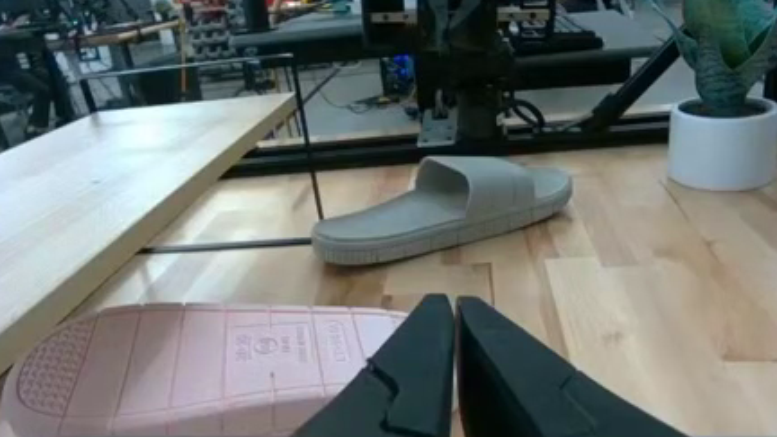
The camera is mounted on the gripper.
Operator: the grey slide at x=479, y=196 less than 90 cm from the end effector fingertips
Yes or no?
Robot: yes
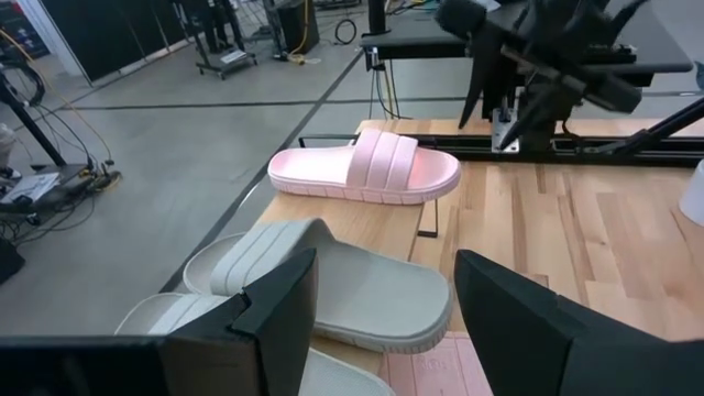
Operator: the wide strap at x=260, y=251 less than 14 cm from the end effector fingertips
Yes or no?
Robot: no
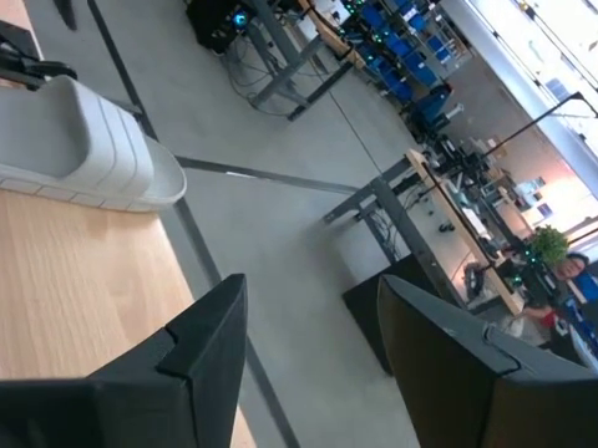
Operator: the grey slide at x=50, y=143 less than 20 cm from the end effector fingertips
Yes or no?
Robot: no
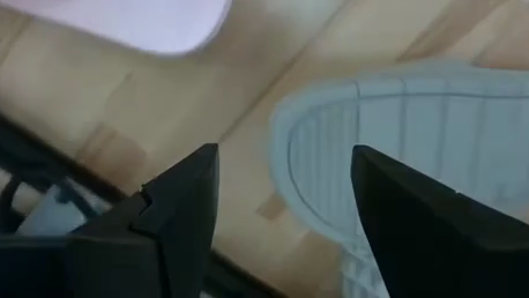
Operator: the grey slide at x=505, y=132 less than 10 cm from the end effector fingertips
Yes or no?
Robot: no
